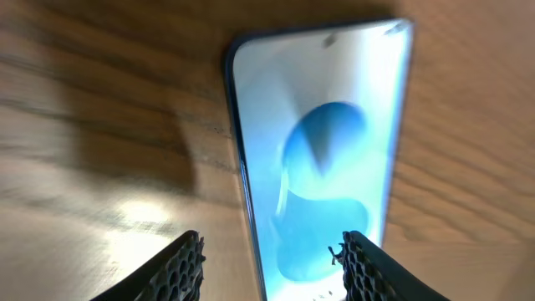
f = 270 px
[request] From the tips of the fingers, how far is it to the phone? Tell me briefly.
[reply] Around 63 mm, I'd say.
